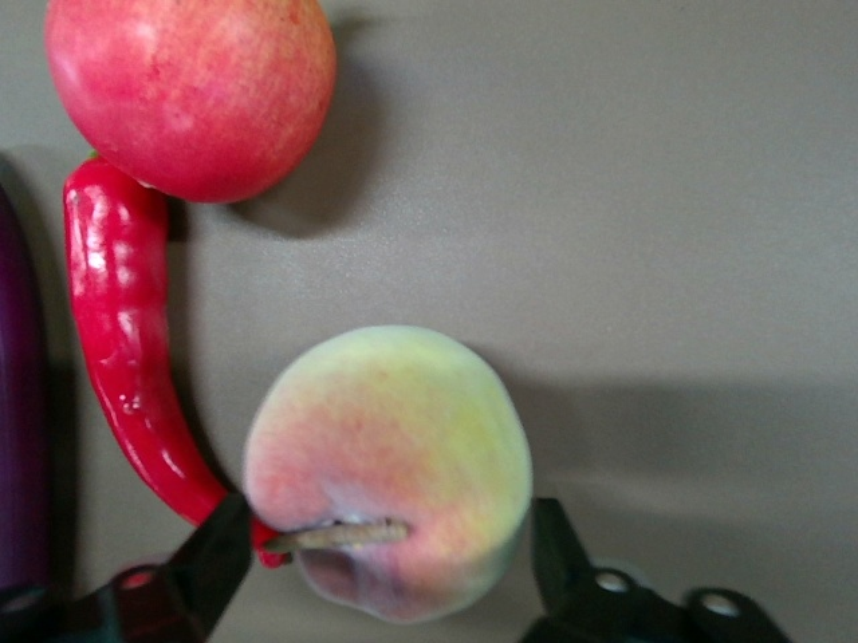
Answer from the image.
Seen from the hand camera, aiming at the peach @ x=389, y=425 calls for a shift up.
